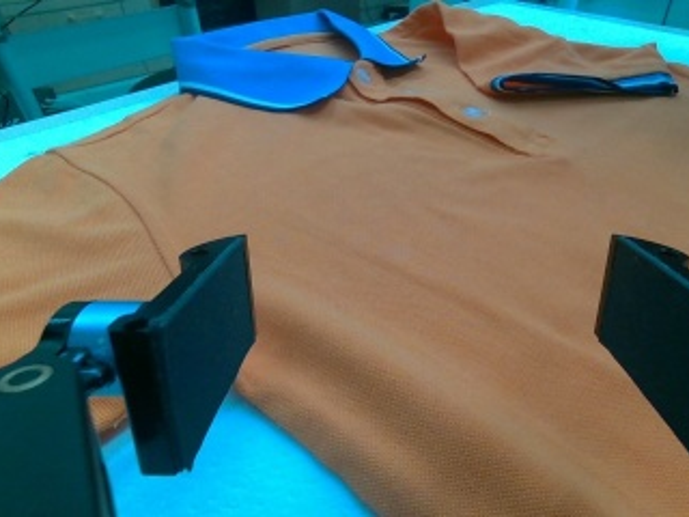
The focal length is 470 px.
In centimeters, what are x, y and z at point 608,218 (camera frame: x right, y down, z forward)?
(12.4, -1.9, 20.9)

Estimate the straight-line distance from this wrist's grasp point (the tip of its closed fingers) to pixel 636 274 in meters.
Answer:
0.045

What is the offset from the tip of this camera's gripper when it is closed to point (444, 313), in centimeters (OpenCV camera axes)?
(1.6, 1.4, 5.6)

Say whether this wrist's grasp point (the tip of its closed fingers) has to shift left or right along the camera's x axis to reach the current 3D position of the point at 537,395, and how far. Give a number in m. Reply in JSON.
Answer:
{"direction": "right", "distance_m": 0.039}

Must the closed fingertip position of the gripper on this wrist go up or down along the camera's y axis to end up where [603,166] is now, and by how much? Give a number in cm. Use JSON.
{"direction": "up", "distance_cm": 5.7}

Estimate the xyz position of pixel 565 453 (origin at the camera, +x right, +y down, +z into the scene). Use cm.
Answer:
(6.1, 5.4, 12.3)

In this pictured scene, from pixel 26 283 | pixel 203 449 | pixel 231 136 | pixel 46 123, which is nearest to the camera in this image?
pixel 203 449

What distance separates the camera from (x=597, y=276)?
17.8cm

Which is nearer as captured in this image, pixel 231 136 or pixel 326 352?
pixel 326 352

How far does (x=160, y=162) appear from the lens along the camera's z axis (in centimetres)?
26.7

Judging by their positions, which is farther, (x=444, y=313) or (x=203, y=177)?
(x=203, y=177)

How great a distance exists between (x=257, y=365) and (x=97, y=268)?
0.290ft

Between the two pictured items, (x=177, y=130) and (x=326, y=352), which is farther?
(x=177, y=130)

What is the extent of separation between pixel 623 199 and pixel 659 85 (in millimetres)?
158

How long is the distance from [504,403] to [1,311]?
17.8 cm

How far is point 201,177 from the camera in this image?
0.252 meters

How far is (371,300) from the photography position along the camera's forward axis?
17.3 centimetres

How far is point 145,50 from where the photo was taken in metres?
1.728

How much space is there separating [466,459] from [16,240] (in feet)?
0.677

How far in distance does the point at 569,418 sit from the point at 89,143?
11.50 inches

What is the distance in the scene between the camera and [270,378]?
0.148 m

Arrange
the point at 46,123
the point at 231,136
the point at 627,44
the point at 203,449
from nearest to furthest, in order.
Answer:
the point at 203,449 → the point at 231,136 → the point at 46,123 → the point at 627,44

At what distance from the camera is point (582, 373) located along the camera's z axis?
0.144m

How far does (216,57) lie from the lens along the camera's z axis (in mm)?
328

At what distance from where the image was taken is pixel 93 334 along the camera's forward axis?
7.9cm

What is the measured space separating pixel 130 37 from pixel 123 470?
1891mm

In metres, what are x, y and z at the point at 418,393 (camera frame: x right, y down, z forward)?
(0.023, 0.041, 0.141)
